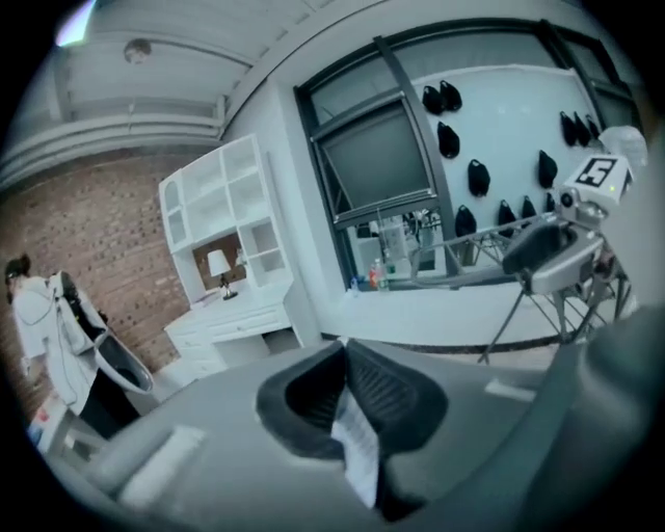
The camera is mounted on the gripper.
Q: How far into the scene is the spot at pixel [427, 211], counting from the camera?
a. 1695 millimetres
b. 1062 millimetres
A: b
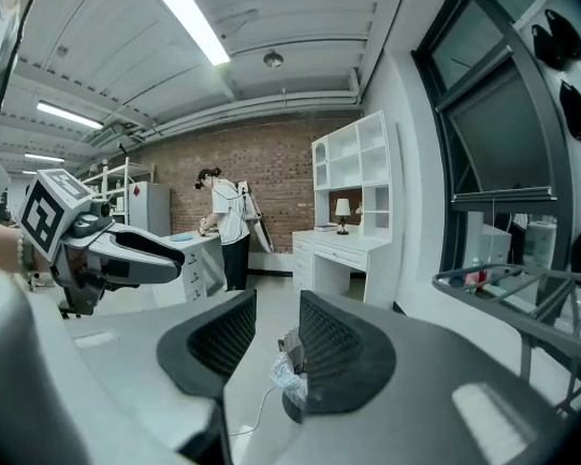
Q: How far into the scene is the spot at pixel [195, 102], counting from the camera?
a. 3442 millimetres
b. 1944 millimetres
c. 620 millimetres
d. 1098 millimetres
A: b
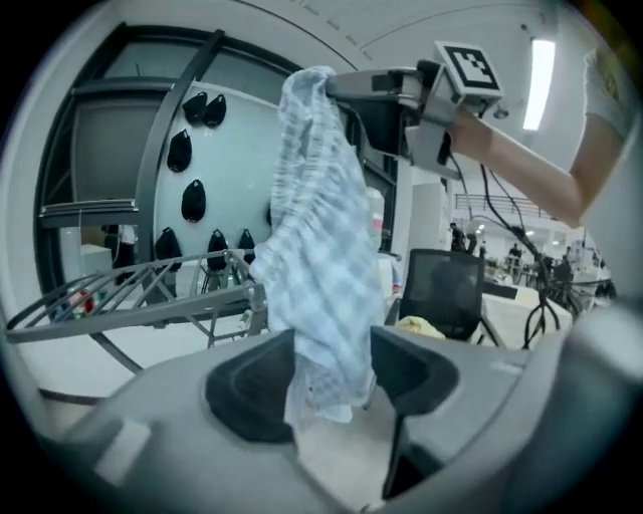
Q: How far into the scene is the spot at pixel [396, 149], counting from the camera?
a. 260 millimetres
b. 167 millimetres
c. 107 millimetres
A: b
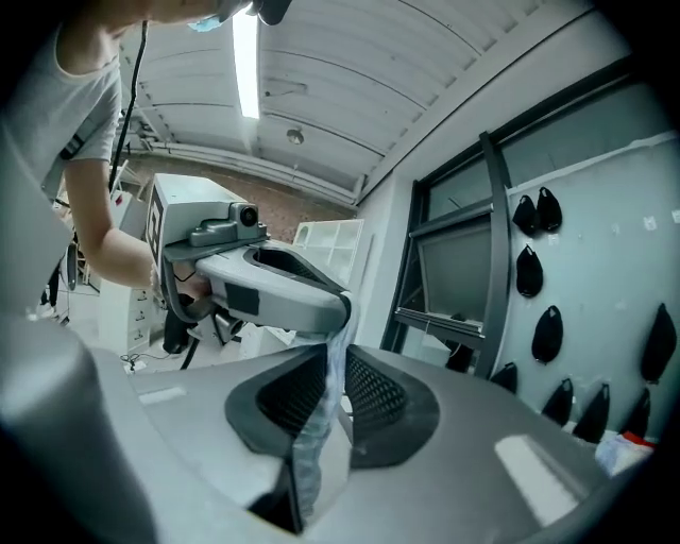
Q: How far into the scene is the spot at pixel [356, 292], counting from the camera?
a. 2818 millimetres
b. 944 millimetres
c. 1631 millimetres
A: c
